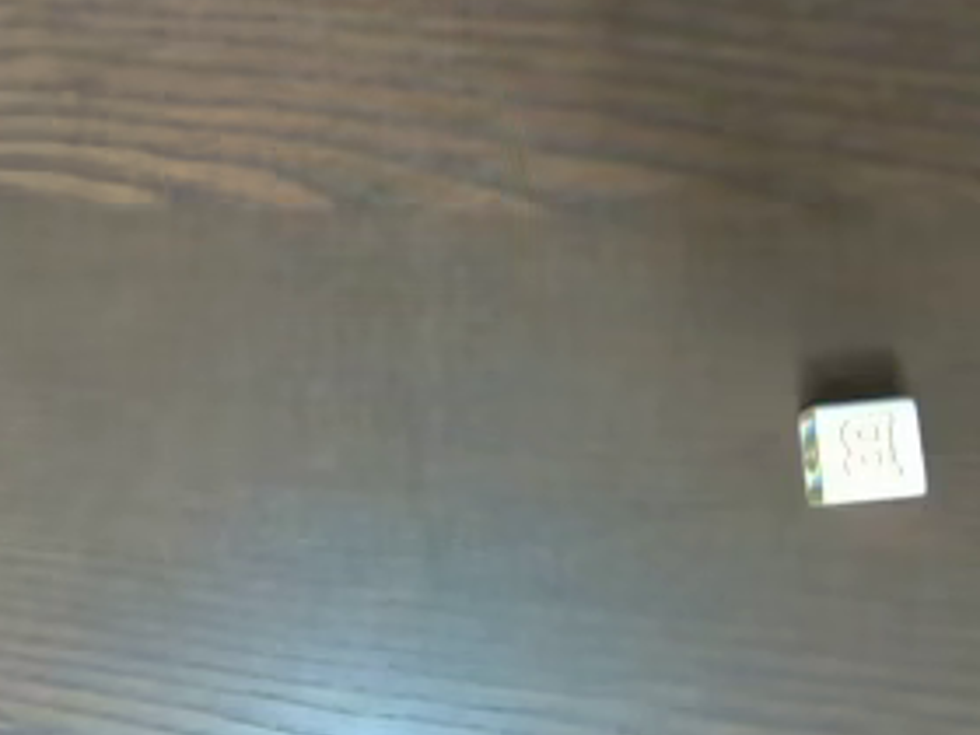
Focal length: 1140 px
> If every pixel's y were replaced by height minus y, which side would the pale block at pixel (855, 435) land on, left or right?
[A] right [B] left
A
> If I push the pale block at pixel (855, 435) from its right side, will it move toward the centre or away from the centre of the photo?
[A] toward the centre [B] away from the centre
A
